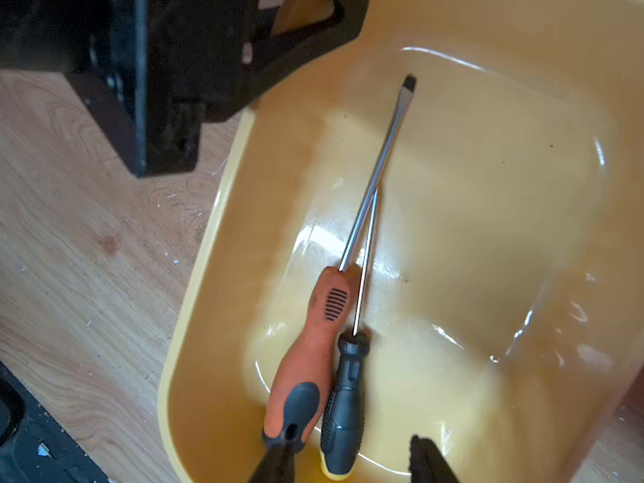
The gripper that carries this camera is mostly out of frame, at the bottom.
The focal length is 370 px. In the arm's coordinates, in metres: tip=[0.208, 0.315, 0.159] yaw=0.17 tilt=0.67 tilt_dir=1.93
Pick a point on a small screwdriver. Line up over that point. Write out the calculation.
Small screwdriver: pixel (345, 410)
Spot straight below the gripper: (384, 392)
Offset right in the image ≈ -0.019 m
Offset up in the image ≈ -0.006 m
Image right, in the arm's axes = (cos(yaw), sin(yaw)) = (cos(0.17), sin(0.17)) = (0.986, 0.169)
Image up, in the arm's axes = (-sin(yaw), cos(yaw)) = (-0.169, 0.986)
Move = offset right · image right + offset up · image up = -0.019 · (0.986, 0.169) + (-0.006) · (-0.169, 0.986) = (-0.018, -0.009) m
New position = tip + move = (0.208, 0.315) + (-0.018, -0.009) = (0.190, 0.306) m
Distance to move = √((-0.018)² + (-0.009)²) = 0.02012 m
Already lined up (within 0.02 m)? 0.02012 ≥ 0.02, so no
